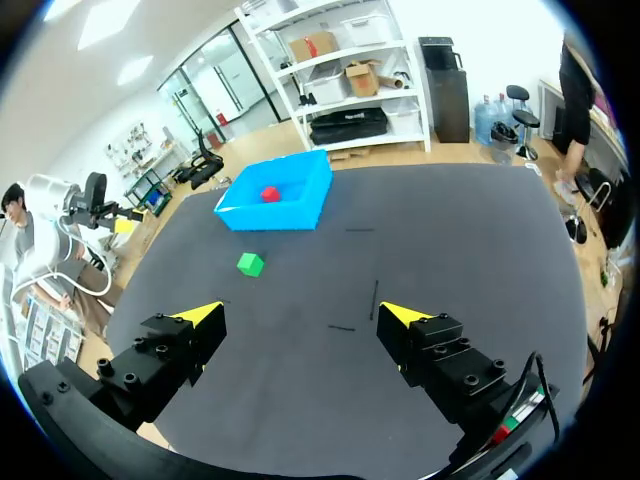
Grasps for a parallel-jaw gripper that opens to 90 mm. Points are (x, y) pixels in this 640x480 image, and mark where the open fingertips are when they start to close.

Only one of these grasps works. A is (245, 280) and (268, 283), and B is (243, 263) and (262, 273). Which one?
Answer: B

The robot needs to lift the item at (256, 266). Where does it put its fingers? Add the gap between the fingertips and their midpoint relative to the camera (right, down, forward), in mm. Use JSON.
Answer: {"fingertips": [[242, 282], [256, 252]], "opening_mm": 64, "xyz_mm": [-108, 63, 376]}

